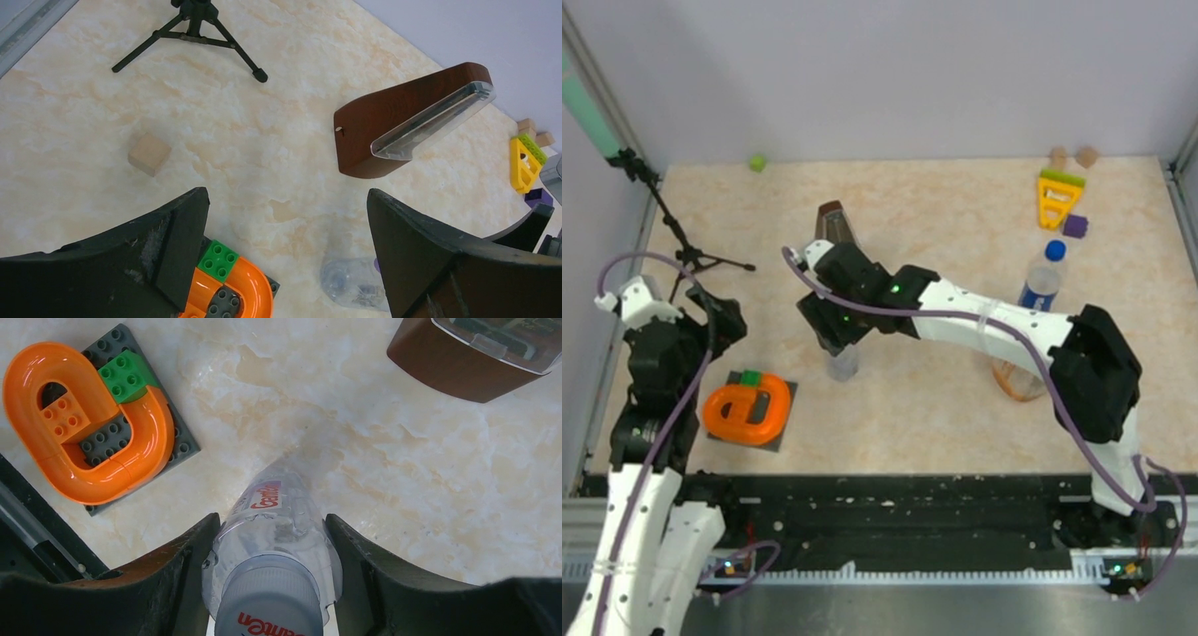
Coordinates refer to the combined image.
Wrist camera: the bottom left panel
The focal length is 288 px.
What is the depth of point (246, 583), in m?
0.083
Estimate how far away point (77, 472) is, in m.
0.249
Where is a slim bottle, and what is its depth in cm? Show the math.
Pixel: (278, 517)
Edge pixels: (210, 549), (335, 549)
Size in the image = 335 - 210 = 125 px
True size ≈ 4.8 cm
Depth = focal length * true size / size in the image = 288 * 4.8 / 125 = 11.1 cm
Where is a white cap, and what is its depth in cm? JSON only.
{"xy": [272, 609], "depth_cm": 7.9}
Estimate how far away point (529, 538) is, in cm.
24.6
